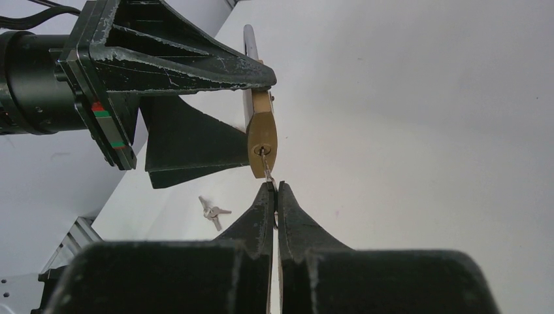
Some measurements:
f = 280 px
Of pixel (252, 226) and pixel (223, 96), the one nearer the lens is pixel (252, 226).
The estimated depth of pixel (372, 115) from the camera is 0.433 meters.
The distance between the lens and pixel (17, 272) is 0.634 meters.
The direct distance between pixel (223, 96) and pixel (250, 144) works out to 0.507 meters.
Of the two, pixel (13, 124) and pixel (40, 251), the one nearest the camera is pixel (13, 124).
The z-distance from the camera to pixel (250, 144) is 0.156 meters.
